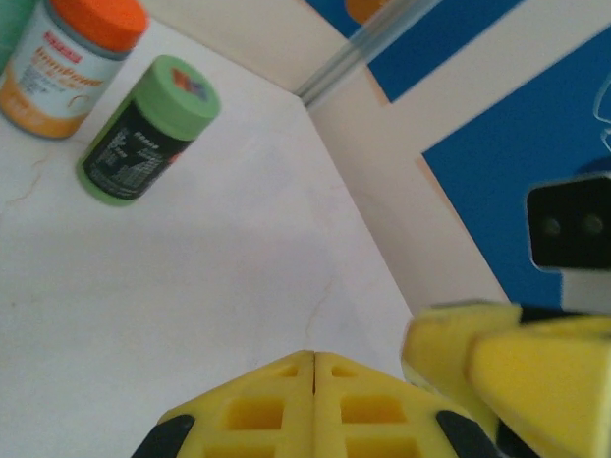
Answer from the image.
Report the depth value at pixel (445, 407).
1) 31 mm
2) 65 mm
2) 65 mm
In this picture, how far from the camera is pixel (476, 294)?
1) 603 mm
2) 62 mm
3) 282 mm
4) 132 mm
1) 603 mm
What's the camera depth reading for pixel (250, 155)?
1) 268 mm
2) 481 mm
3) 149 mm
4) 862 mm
2) 481 mm
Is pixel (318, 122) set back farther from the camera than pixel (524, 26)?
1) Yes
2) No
1) Yes
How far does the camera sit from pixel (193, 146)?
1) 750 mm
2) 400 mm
2) 400 mm
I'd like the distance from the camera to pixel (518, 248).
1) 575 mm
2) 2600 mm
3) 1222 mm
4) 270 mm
1) 575 mm
